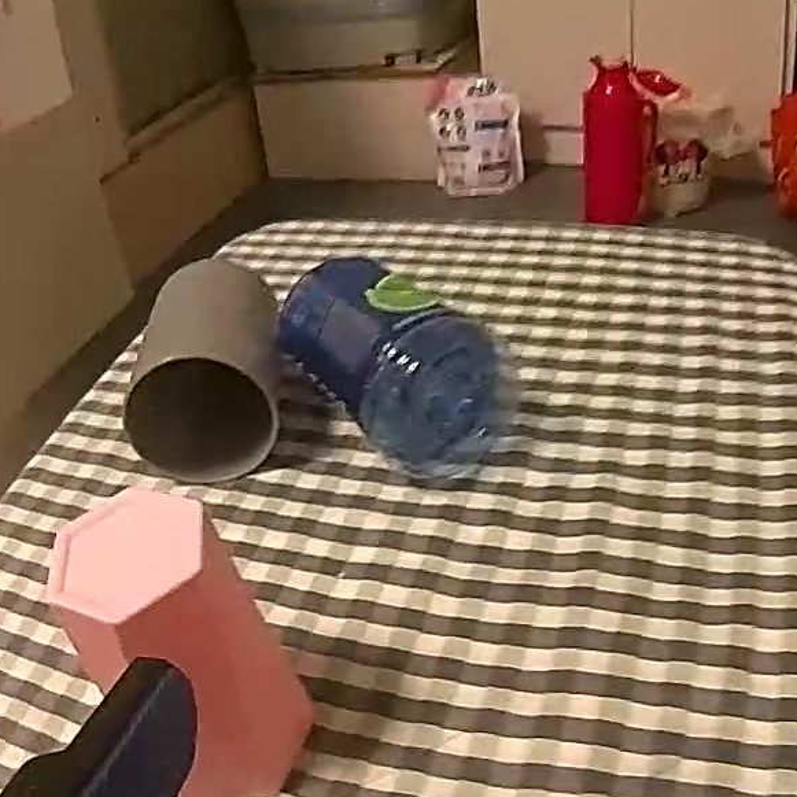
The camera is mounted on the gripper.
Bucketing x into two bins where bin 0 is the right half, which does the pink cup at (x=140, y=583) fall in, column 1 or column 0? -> column 1
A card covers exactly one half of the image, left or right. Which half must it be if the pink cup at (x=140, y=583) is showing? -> right
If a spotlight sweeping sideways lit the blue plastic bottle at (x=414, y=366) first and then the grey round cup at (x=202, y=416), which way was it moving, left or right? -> left
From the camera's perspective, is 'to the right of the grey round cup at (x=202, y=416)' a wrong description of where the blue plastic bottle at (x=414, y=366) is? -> no
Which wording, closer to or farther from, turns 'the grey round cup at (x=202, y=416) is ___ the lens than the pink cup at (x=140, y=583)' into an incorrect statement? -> closer to
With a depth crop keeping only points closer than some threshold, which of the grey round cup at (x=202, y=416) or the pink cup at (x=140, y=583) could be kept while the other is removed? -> the pink cup
